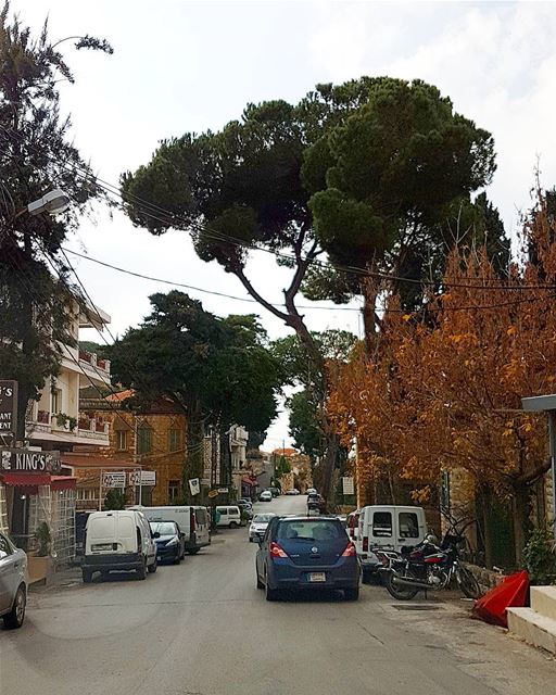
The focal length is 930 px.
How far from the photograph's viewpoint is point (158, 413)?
235 ft

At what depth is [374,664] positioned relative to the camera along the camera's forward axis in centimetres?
1025

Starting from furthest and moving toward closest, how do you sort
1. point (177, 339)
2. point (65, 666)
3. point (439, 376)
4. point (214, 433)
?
1. point (214, 433)
2. point (177, 339)
3. point (439, 376)
4. point (65, 666)

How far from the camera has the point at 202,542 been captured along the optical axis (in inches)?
1537

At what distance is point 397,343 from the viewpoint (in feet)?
71.2

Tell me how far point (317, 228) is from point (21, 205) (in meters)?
8.34

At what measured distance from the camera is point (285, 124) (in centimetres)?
3047

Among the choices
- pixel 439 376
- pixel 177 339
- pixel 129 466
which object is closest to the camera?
pixel 439 376

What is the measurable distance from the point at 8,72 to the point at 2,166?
2854 mm

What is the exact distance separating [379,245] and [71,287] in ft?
28.8

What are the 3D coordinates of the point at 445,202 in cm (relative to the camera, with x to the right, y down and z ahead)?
(493, -426, 2730)

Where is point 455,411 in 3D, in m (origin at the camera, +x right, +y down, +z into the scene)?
(3.21, 1.15, 16.78)

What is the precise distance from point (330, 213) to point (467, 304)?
9893 mm

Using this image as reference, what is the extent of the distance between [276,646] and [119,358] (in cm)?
4381

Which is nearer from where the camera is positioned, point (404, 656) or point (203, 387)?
point (404, 656)

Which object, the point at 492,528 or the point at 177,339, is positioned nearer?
the point at 492,528

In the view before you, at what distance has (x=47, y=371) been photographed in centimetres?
2566

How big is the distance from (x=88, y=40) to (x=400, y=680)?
1868 cm

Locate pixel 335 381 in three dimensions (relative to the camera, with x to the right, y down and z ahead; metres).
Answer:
(1.87, 1.12, 30.41)

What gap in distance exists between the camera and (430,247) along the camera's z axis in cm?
2900

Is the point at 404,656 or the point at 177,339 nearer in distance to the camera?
the point at 404,656

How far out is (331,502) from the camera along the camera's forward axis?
49281 mm

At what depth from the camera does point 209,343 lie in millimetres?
57312
